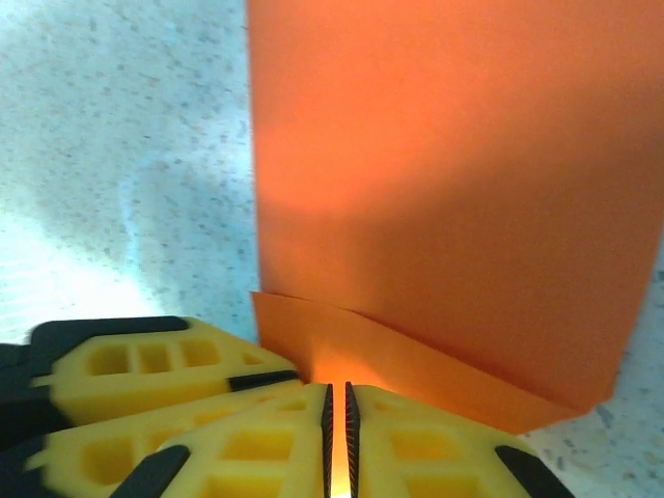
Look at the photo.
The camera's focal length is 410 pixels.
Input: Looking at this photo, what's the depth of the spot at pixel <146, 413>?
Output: 9.3 centimeters
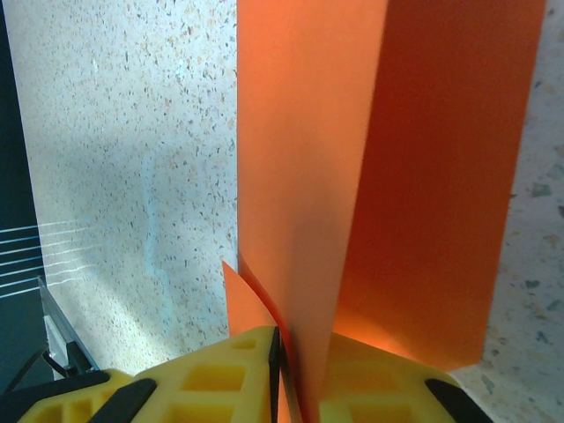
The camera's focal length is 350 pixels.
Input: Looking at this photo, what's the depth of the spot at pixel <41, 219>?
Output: 48.6 centimeters
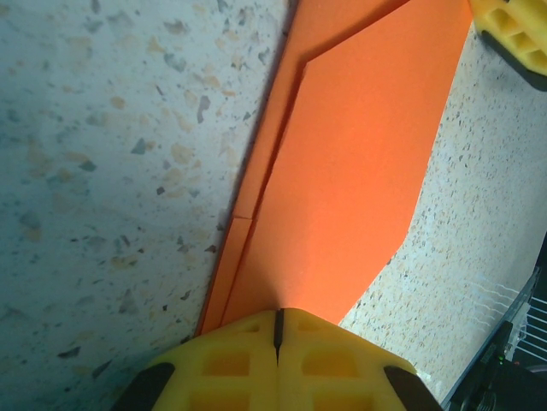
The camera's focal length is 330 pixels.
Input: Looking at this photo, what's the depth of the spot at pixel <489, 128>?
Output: 18.5 centimeters
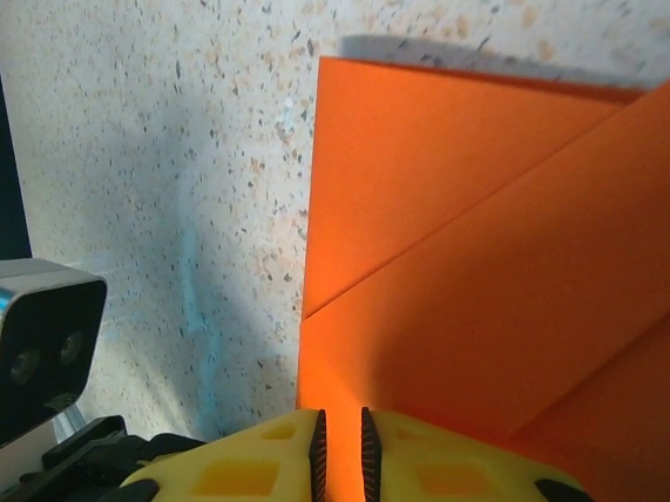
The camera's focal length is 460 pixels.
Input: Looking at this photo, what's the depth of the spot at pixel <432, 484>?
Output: 6.8 centimeters
